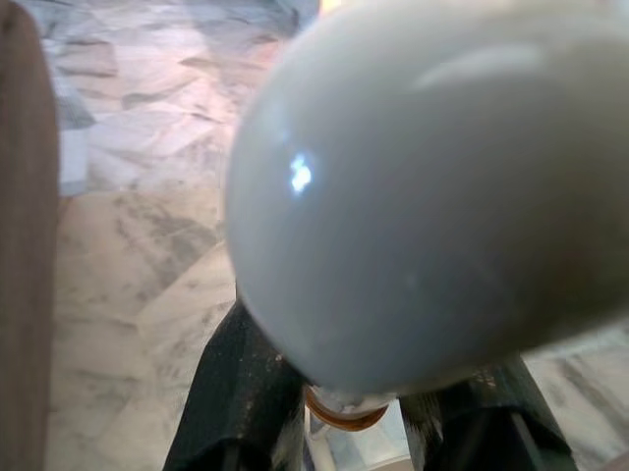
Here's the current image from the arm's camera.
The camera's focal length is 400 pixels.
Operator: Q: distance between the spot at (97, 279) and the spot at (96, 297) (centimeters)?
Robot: 5.1 cm
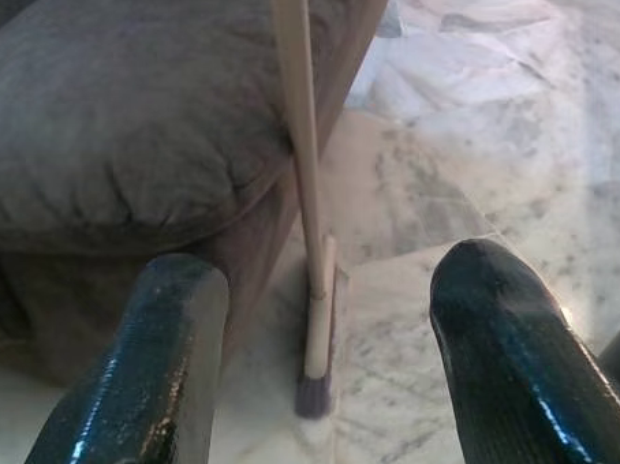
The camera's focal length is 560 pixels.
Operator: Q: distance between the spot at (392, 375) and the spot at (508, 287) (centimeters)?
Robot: 80.4 cm
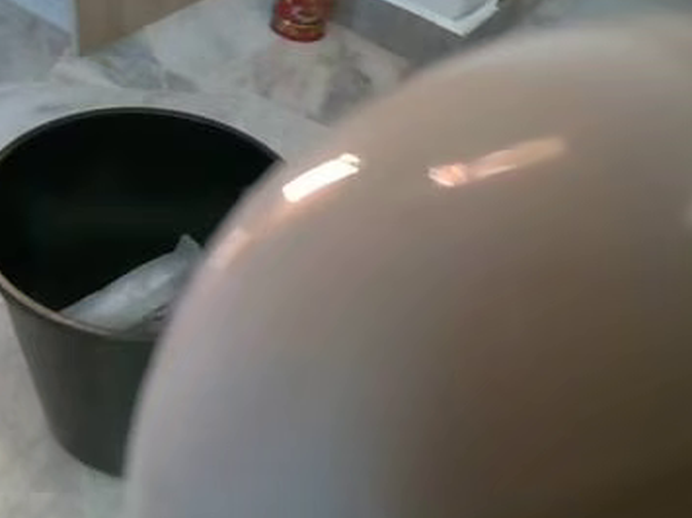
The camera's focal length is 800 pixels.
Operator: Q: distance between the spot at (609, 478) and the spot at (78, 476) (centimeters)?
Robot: 81.1 cm
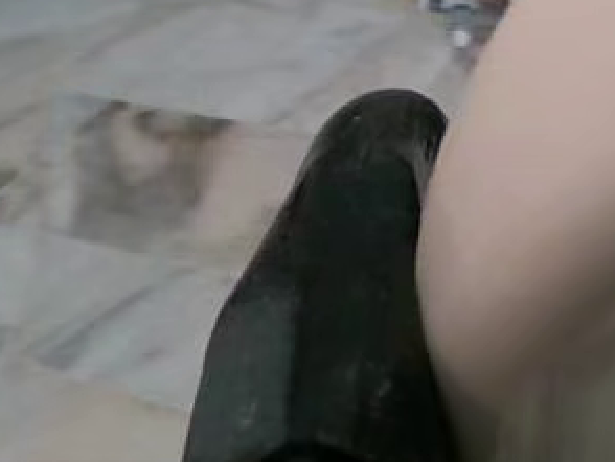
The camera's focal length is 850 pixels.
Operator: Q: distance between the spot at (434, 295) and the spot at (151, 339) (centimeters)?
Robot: 103.9 cm
